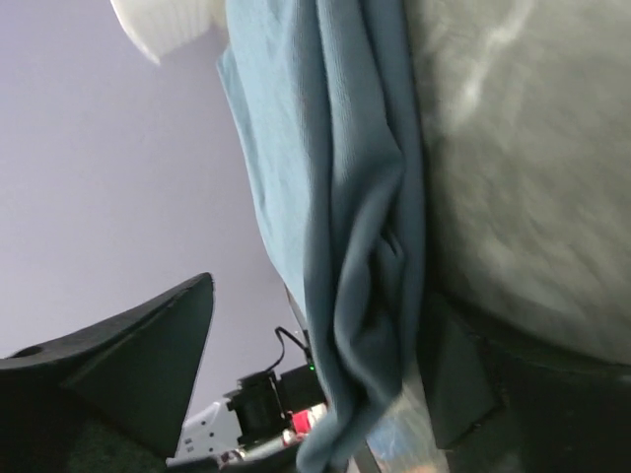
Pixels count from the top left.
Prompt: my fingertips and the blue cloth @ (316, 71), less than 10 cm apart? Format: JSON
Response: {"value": true}

